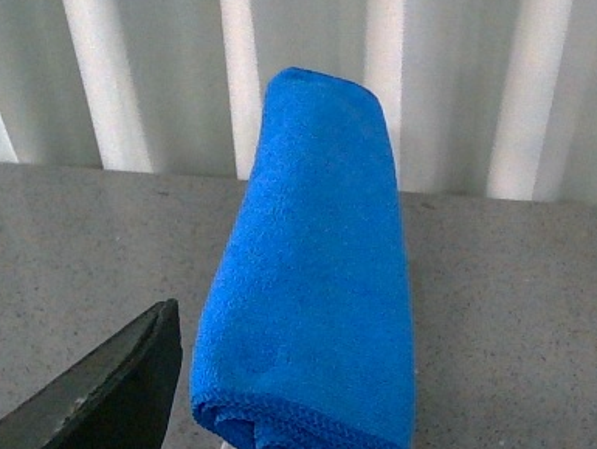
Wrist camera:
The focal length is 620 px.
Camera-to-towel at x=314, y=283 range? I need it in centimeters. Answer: approximately 31.7 centimetres
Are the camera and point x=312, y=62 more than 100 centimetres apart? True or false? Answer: false
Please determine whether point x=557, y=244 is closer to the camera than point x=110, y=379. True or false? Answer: false
